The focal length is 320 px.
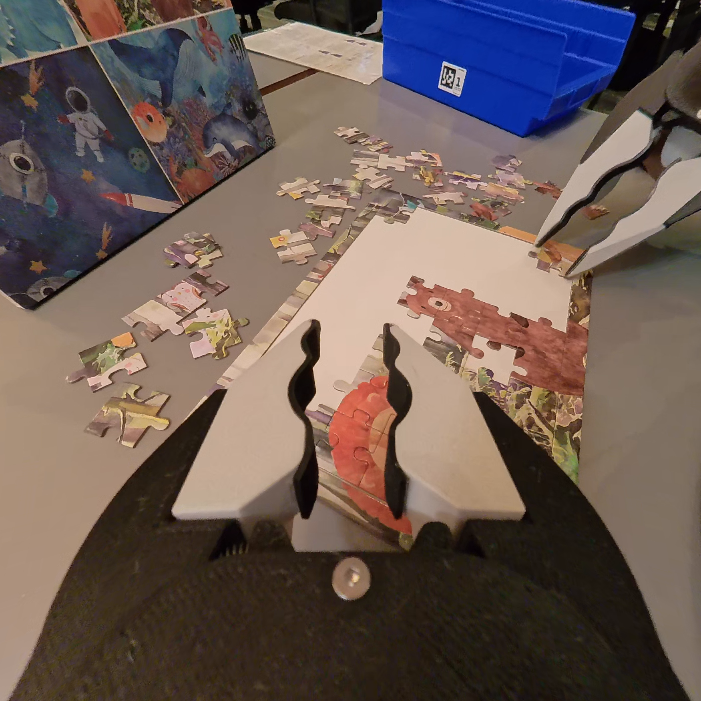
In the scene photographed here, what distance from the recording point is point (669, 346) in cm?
23.9

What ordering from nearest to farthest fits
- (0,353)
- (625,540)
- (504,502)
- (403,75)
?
(504,502) → (625,540) → (0,353) → (403,75)

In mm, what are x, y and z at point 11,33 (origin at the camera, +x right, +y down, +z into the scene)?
(-198, -186, 199)

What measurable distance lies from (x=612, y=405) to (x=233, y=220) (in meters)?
0.333

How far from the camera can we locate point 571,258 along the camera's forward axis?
0.967 feet

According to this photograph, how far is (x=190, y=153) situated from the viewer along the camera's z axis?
303 mm

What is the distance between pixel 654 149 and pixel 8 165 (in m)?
0.449

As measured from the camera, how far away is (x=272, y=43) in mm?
603

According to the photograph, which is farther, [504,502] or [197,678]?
[504,502]

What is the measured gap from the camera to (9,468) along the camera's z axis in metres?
0.170

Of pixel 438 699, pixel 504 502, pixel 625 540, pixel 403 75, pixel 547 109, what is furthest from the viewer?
pixel 403 75

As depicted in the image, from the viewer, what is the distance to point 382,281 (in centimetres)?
26.5

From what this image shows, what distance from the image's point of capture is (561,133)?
45.6 cm

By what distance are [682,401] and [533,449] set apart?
226mm

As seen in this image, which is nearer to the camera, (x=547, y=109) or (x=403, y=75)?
(x=547, y=109)

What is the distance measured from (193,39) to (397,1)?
0.335 metres

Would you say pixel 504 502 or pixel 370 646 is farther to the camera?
pixel 504 502

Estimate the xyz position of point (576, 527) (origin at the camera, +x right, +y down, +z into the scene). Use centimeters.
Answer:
(4.3, 3.4, 5.9)

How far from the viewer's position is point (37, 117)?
0.214m

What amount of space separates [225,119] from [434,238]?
0.236 meters

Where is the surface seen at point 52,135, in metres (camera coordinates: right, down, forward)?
(-0.196, -0.142, 0.221)

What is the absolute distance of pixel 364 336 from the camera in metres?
0.231

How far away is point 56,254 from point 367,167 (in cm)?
29.9
